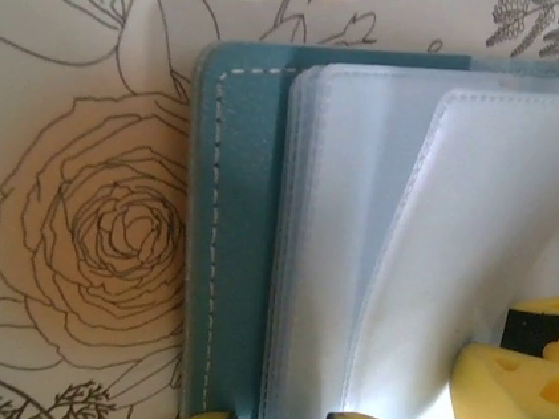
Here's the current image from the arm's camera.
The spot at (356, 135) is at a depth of 8cm.
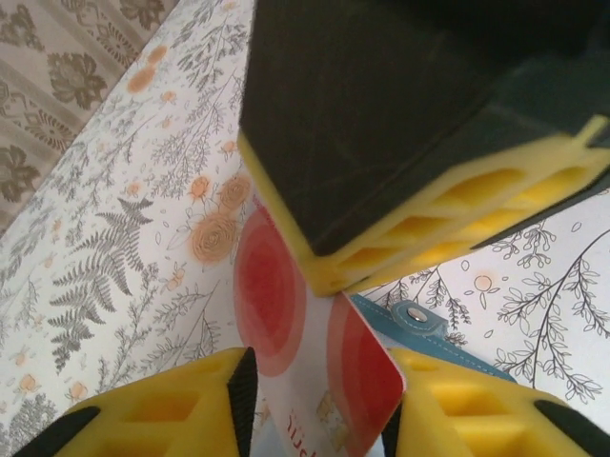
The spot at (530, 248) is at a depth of 21cm.
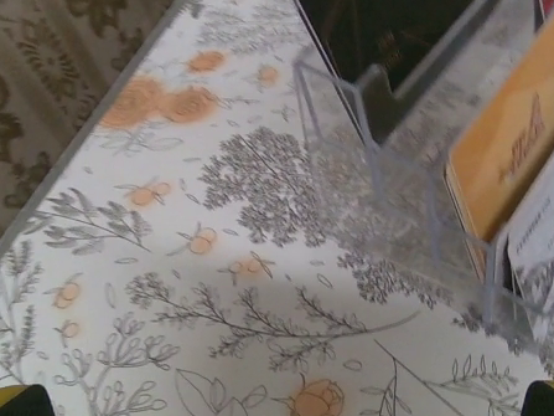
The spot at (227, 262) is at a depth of 23cm.
